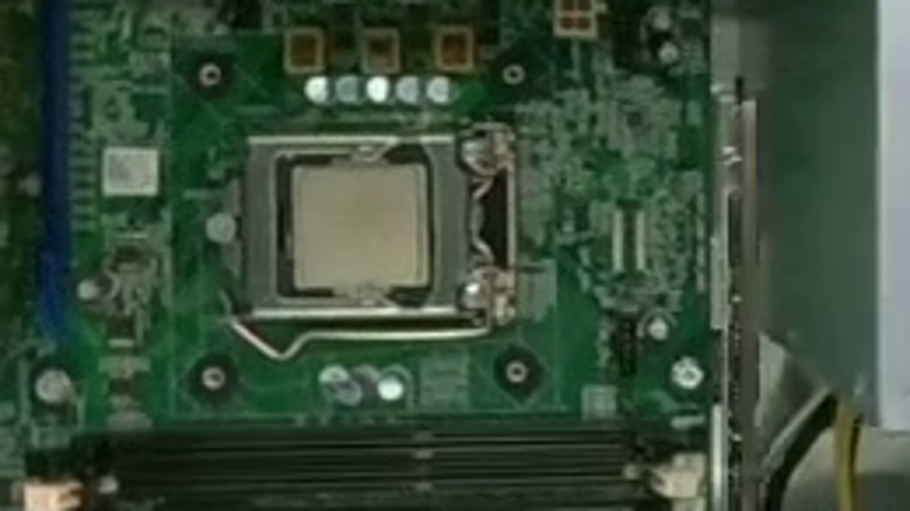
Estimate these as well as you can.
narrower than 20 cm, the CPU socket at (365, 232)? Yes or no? Yes.
